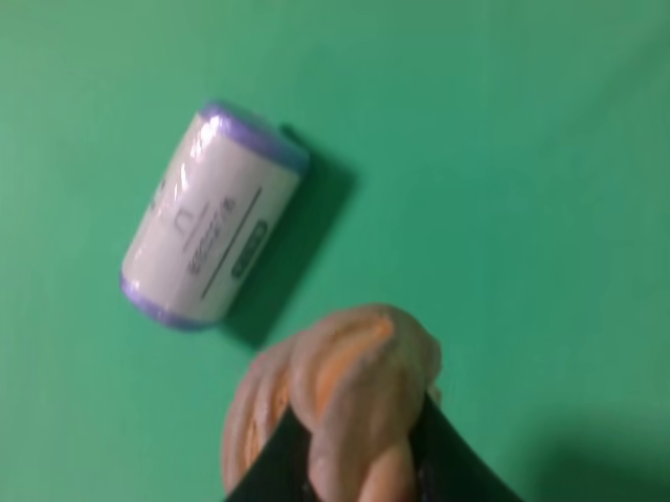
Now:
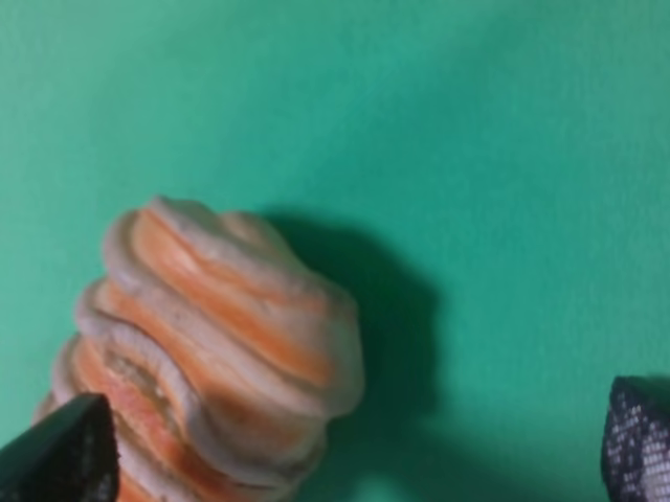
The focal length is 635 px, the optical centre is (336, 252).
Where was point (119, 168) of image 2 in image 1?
[500, 43]
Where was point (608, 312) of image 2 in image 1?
out of view
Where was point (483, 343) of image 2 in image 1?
out of view
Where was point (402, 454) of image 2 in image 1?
out of view
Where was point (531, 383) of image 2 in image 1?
out of view
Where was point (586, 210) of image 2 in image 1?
out of view
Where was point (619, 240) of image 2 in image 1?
out of view
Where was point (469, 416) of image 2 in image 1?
out of view
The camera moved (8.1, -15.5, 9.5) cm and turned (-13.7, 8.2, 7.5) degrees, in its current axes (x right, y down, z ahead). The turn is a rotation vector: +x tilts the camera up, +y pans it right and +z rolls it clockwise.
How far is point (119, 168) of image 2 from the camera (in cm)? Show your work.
Match in image 1: (500, 43)
Lens distortion: small
Without the rotation = (500, 43) rotated by (13.7, -8.2, -7.5) degrees = (378, -152)
Disparity in y = -152 − 168 = -320 px
Pixels from centre = -152 − 252 = -404 px
Depth = (focal length × move down − pixels from centre × move ahead) ÷ disparity = (635 × (-15.5) − (-404) × 9.5) ÷ (-320) = (-9842.5 − (-3838)) ÷ (-320) = -6004.5 ÷ (-320) = 18.8 cm
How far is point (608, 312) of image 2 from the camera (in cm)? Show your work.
Match in image 1: out of view, so can't triangulate
Estimated depth ≈ 13.5 cm
